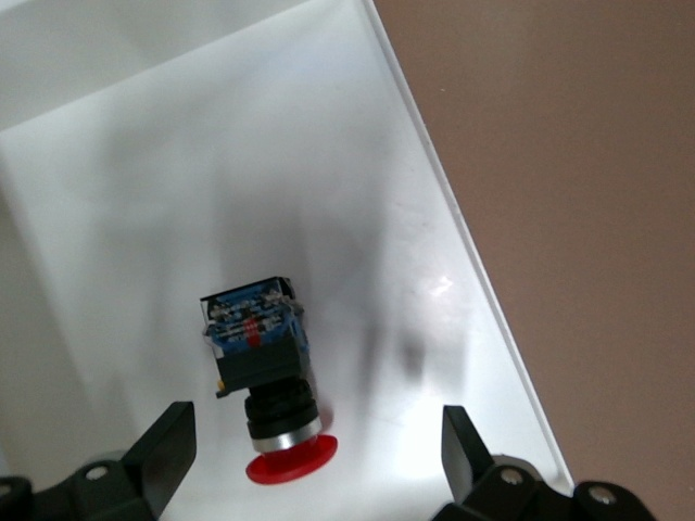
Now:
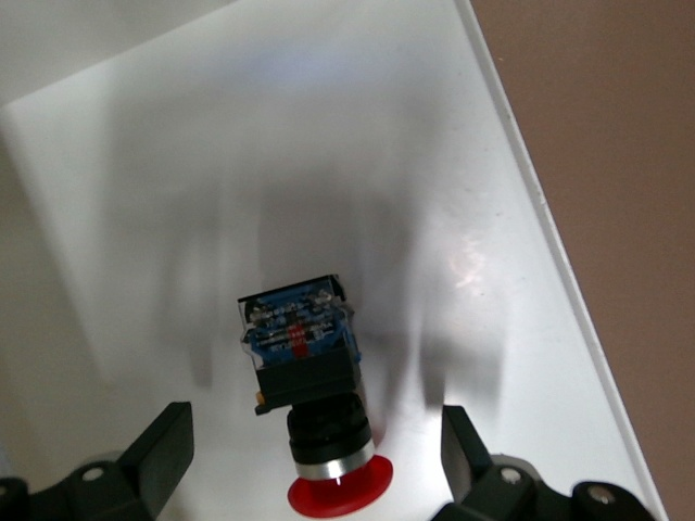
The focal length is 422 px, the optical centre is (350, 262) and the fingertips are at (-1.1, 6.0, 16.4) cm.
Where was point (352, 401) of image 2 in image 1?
[300, 384]
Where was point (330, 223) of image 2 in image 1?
[283, 233]
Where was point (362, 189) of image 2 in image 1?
[310, 202]
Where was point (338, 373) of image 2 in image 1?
[286, 359]
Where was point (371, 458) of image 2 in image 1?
[318, 432]
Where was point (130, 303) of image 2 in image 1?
[108, 306]
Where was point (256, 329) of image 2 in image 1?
[216, 324]
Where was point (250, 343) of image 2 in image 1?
[211, 336]
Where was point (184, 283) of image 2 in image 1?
[155, 287]
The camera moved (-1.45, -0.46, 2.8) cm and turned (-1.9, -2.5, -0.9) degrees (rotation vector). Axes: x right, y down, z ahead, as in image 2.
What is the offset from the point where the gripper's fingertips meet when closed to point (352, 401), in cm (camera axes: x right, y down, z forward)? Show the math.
Same point in image 1: (300, 384)
Lens distortion: small
With the camera's turn undone = (300, 384) rotated by (1.9, 2.5, 0.9) degrees = (317, 368)
Disparity in x = 317 - 352 = -35 px
Pixels from centre = 317 - 350 = -33 px
Depth = (focal length * move right - pixels from centre * move ahead) / disparity = (422 * (-1.45) - (-33) * 2.8) / (-35) = (-611.9 - (-92.4)) / (-35) = -519.5 / (-35) = 14.8 cm
Right of the camera = (x - centre x) * depth / focal length = (352 - 350) * 14.8 / 422 = 0.1 cm
Down from the camera = (y - centre y) * depth / focal length = (401 - 262) * 14.8 / 422 = 4.9 cm
Offset = (right, down, depth) - fingertips = (0.1, 4.9, 14.8) - (-1.1, 6.0, 16.4) = (1.2, -1.1, -1.6) cm
Between the fingers? maybe
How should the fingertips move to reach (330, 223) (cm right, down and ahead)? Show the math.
Same point in image 1: (283, 233)
Lens distortion: small
With the camera's turn undone = (283, 233) rotated by (1.9, 2.5, 0.9) degrees = (302, 218)
Disparity in x = 302 - 330 = -28 px
Pixels from centre = 302 - 350 = -48 px
Depth = (focal length * move right - pixels from centre * move ahead) / disparity = (422 * (-1.45) - (-48) * 2.8) / (-28) = (-611.9 - (-134.4)) / (-28) = -477.5 / (-28) = 17.1 cm
Right of the camera = (x - centre x) * depth / focal length = (330 - 350) * 17.1 / 422 = -0.8 cm
Down from the camera = (y - centre y) * depth / focal length = (223 - 262) * 17.1 / 422 = -1.6 cm
Offset = (right, down, depth) - fingertips = (-0.8, -1.6, 17.1) - (-1.1, 6.0, 16.4) = (0.3, -7.6, 0.7) cm
Between the fingers? no
